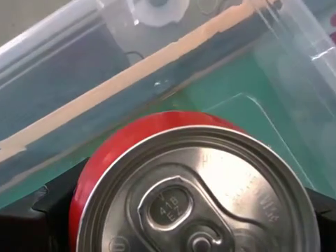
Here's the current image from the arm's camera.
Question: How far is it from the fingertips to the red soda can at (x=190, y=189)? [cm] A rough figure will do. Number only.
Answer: 4

